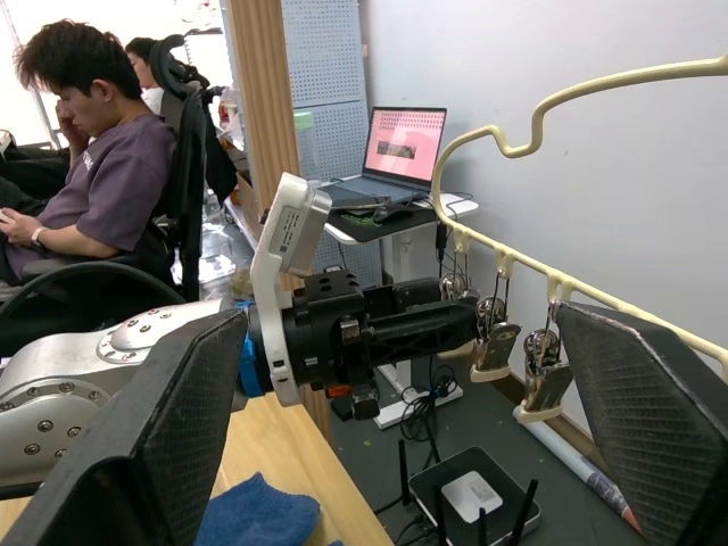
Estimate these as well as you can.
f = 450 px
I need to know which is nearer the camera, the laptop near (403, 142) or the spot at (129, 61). spot at (129, 61)
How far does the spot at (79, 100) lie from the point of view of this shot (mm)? 1041
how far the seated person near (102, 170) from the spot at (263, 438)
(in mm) 838
